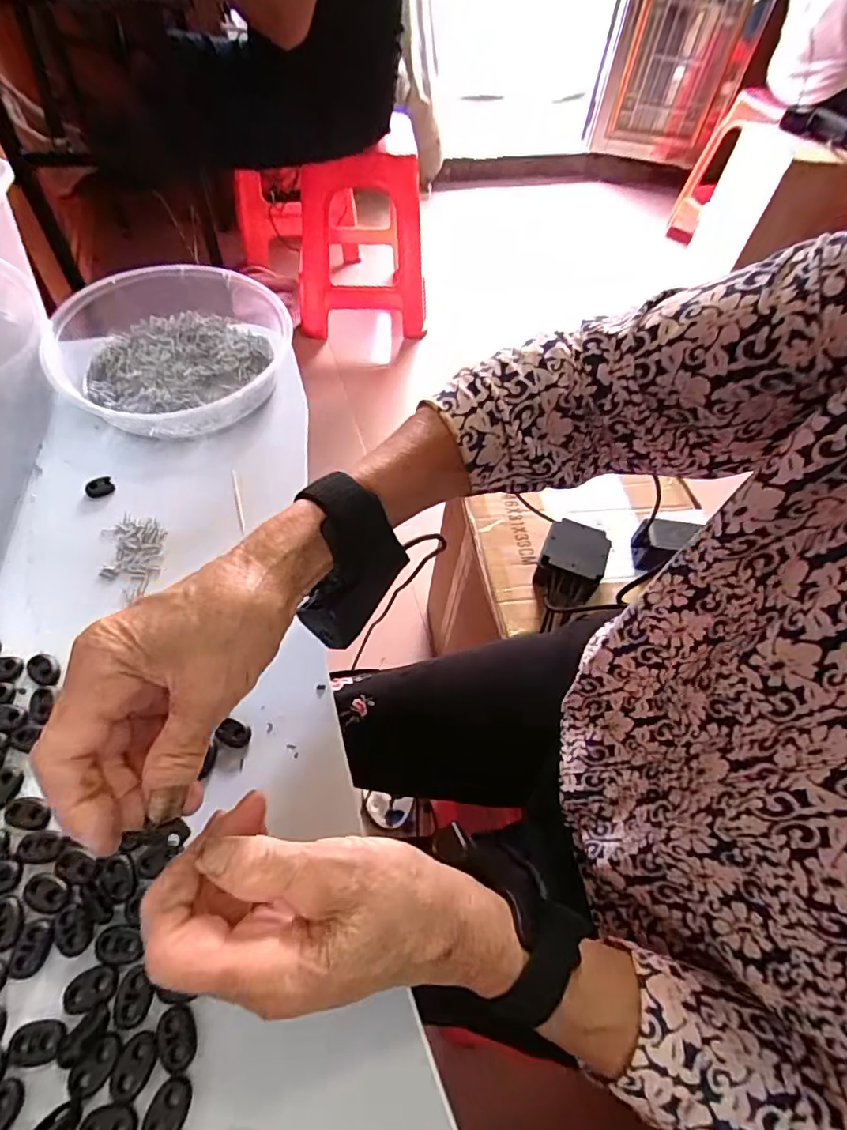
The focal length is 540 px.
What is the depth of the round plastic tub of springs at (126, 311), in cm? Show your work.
Endpoints: (41, 349), (293, 350)
Real span ≈ 20.8 cm
Span in pixels = √((293 - 41)² + (350 - 349)²) = 252 px
Distance = focal length · real span / span in pixels = 540 · 20.8 / 252 = 44.6 cm
